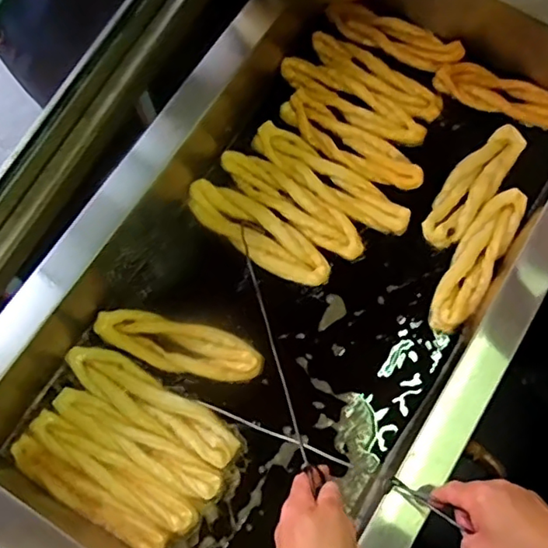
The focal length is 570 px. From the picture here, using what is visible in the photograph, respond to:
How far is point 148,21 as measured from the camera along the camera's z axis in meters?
0.91

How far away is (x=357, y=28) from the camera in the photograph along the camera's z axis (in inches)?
38.23

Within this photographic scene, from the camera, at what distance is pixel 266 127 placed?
902 millimetres

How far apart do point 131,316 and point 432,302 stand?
1.432 feet

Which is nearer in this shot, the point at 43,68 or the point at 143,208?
the point at 143,208

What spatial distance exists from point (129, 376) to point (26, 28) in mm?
681

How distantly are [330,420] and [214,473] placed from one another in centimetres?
17.1

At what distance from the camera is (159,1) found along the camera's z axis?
0.91 meters

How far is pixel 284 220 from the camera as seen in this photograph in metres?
0.86

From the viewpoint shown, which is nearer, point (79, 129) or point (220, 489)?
point (220, 489)

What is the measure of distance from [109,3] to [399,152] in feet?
1.85

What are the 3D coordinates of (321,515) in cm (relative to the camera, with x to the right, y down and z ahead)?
(3.9, 20.1, 45.9)

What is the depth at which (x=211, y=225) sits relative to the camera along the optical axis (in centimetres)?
86.7

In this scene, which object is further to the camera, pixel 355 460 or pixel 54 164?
pixel 54 164

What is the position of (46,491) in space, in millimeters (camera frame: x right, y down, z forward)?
(-307, 294, 759)

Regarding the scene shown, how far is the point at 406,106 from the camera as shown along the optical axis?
0.93m

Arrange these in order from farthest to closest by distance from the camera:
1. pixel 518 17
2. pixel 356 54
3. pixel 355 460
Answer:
pixel 356 54, pixel 518 17, pixel 355 460

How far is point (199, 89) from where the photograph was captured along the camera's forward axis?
108.8 centimetres

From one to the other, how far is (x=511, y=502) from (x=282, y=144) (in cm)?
61.0

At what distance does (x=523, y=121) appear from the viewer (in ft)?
2.98

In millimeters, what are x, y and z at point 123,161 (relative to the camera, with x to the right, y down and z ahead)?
(-256, -190, 1006)

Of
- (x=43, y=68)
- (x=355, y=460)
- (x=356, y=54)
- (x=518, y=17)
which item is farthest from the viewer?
(x=43, y=68)

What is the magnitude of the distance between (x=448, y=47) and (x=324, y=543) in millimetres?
803
